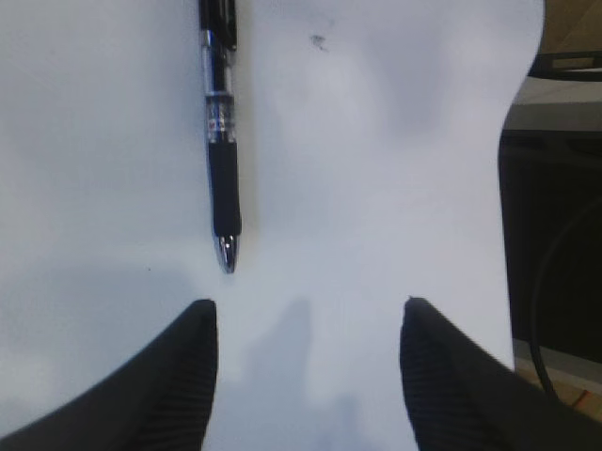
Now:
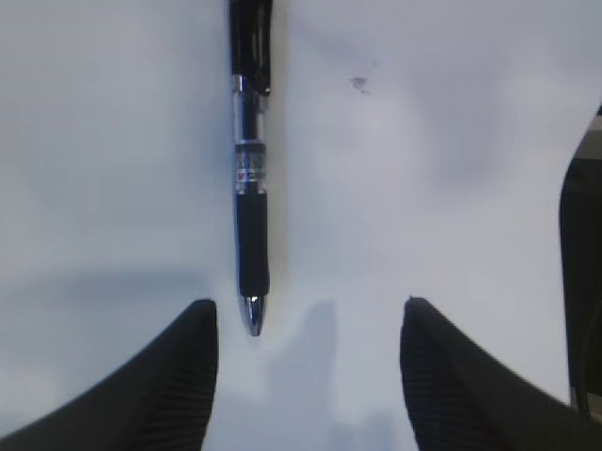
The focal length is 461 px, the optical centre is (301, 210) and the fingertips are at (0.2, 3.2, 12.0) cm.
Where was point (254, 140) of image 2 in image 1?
[223, 92]
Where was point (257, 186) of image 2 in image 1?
[227, 135]
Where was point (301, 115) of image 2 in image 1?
[266, 70]
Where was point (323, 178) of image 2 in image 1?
[287, 130]
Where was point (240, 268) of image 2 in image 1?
[214, 211]
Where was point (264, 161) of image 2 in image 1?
[233, 112]
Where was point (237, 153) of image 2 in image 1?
[207, 104]
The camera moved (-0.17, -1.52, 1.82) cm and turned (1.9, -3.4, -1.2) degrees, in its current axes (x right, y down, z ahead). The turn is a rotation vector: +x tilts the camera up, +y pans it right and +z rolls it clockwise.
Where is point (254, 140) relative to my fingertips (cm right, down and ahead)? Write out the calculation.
In image 1: (223, 92)
Lens distortion: small
With the camera's turn undone = (223, 92) rotated by (-1.9, 3.4, 1.2) degrees = (254, 108)
Shift in y = 108 − 140 = -32 px
Pixels from centre = 108 − 210 = -102 px
Depth = (focal length × move down − pixels from centre × move ahead) / shift = (461 × (-1.52) − (-102) × 1.82) / (-32) = (-700.72 − (-185.64)) / (-32) = -515.08 / (-32) = 16.1 cm
Right of the camera = (x − centre x) × depth / focal length = (254 − 301) × 16.1 / 461 = -1.6 cm
Down from the camera = (y − centre y) × depth / focal length = (140 − 210) × 16.1 / 461 = -2.4 cm
From the fingertips = (right, down, depth) − fingertips = (-1.6, -2.4, 16.1) − (0.2, 3.2, 12.0) = (-1.8, -5.6, 4.1) cm
Would closing now pinch that exact spot? no
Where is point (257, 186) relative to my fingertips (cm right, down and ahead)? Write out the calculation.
In image 1: (227, 135)
Lens distortion: small
With the camera's turn undone = (227, 135) rotated by (-1.9, 3.4, 1.2) degrees = (257, 150)
Shift in y = 150 − 186 = -36 px
Pixels from centre = 150 − 210 = -60 px
Depth = (focal length × move down − pixels from centre × move ahead) / shift = (461 × (-1.52) − (-60) × 1.82) / (-36) = (-700.72 − (-109.2)) / (-36) = -591.52 / (-36) = 16.4 cm
Right of the camera = (x − centre x) × depth / focal length = (257 − 301) × 16.4 / 461 = -1.6 cm
Down from the camera = (y − centre y) × depth / focal length = (186 − 210) × 16.4 / 461 = -0.9 cm
From the fingertips = (right, down, depth) − fingertips = (-1.6, -0.9, 16.4) − (0.2, 3.2, 12.0) = (-1.8, -4.1, 4.4) cm
Would closing now pinch that exact spot? no
